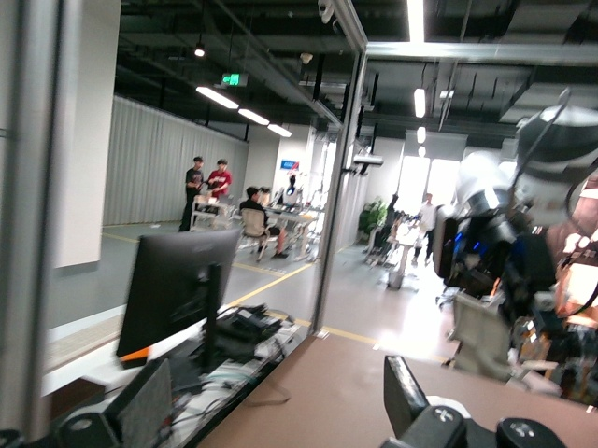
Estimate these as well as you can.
between the point at <132, 406> and the point at <178, 360> which is further from camera
the point at <178, 360>
Along the viewing direction, how far away is the point at <567, 148>?
44.5 cm
How far does the point at <563, 205> lie from the point of view of this shot?
47.1 cm
